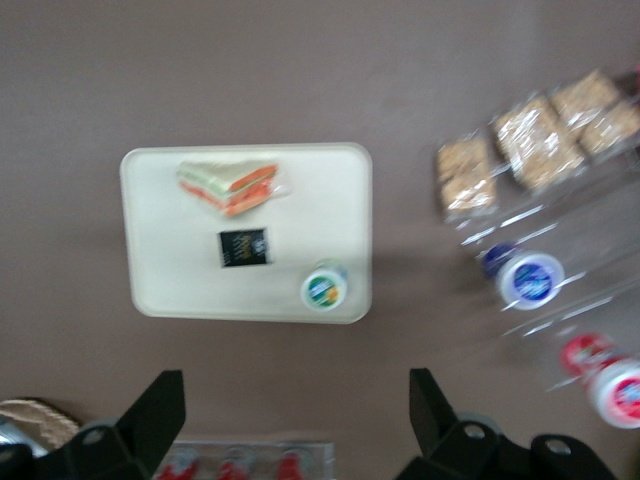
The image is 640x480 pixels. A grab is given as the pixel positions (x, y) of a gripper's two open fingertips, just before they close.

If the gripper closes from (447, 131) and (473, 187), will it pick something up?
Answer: No

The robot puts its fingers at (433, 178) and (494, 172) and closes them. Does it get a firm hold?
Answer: Yes

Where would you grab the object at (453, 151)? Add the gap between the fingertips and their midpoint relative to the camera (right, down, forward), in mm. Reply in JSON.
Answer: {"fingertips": [[431, 181], [496, 174]], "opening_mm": 85, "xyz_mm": [187, -84, 517]}

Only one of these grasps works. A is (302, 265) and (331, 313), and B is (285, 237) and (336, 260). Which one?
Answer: A

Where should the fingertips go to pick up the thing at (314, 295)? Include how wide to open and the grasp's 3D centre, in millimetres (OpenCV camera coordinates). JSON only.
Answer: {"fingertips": [[300, 274], [351, 294]], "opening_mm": 77, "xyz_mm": [2, 61, 538]}

